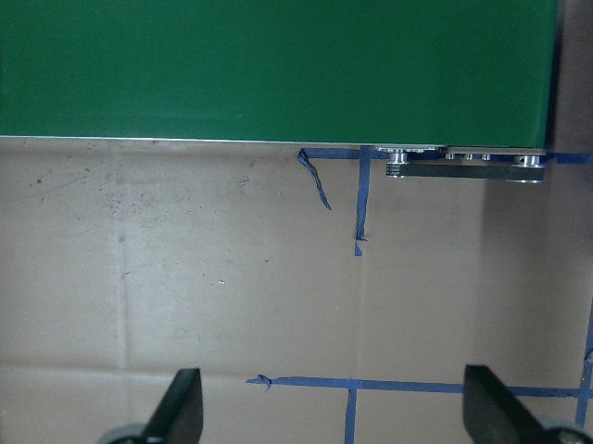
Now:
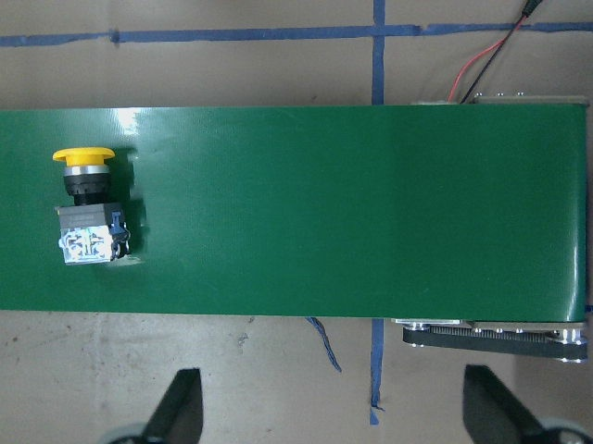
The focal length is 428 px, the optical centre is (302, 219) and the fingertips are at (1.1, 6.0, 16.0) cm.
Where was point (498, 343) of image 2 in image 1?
[468, 170]
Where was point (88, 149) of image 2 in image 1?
out of view
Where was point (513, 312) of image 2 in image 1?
[484, 135]
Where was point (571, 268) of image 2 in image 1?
[538, 86]
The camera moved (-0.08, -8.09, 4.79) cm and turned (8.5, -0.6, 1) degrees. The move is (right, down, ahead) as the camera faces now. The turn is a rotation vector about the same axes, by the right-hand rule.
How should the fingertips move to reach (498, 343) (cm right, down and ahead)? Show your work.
Same point in image 1: (468, 170)
Lens distortion: small
Corrected for the turn = (468, 170) rotated by (-8.5, 0.6, -1) degrees = (472, 231)
Shift in y = 231 − 343 = -112 px
Pixels from centre = 231 − 219 = 12 px
Depth = (focal length × move down − pixels from centre × move ahead) / shift = (428 × (-8.09) − 12 × 4.79) / (-112) = (-3462.52 − 57.48) / (-112) = -3520 / (-112) = 31.4 cm
Right of the camera = (x − centre x) × depth / focal length = (498 − 302) × 31.4 / 428 = 14.4 cm
Down from the camera = (y − centre y) × depth / focal length = (343 − 219) × 31.4 / 428 = 9.1 cm
From the fingertips = (right, down, depth) − fingertips = (14.4, 9.1, 31.4) − (1.1, 6.0, 16.0) = (13.3, 3.1, 15.4) cm
Between the fingers? no
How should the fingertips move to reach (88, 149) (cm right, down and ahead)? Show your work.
Same point in image 1: out of view, so can't triangulate
Depth by eye ≈ 30.2 cm
Right of the camera = (x − centre x) × depth / focal length = (88 − 302) × 30.2 / 428 = -15.1 cm
Down from the camera = (y − centre y) × depth / focal length = (149 − 219) × 30.2 / 428 = -4.9 cm
From the fingertips = (right, down, depth) − fingertips = (-15.1, -4.9, 30.2) − (1.1, 6.0, 16.0) = (-16.2, -10.9, 14.2) cm
Between the fingers? no
